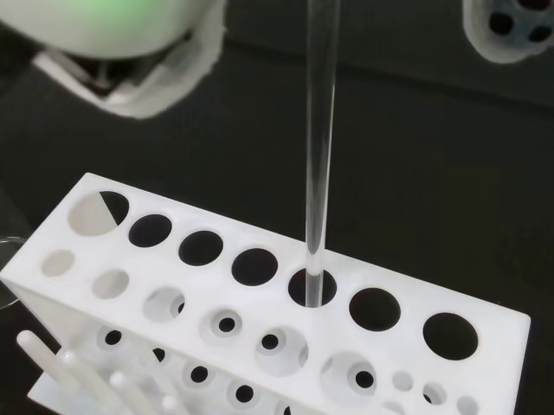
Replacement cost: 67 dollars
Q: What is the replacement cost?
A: The replacement cost is 67 dollars.
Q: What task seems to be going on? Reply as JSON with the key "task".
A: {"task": "putting a clear rod or tube into a hole in a white rack, or taking it out"}
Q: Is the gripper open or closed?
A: It isn't possible to tell, because the gripper's jaws can't be seen clearly enough.
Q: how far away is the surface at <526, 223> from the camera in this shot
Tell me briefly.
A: Around 35.7 centimeters.
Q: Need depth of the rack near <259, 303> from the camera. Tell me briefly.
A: Roughly 23.3 centimeters from the viewpoint.
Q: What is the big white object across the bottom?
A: A test tube rack
